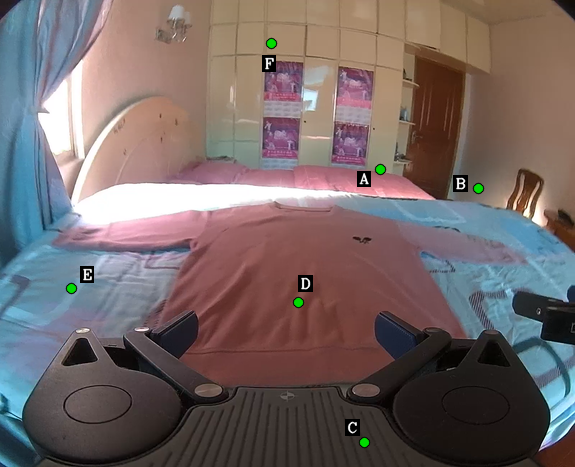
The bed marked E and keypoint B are 412.3cm apart.
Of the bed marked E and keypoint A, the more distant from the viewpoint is keypoint A.
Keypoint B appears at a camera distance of 299.6cm.
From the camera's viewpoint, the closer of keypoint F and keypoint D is keypoint D.
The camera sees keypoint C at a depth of 4.5cm.
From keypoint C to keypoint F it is 311.5cm.
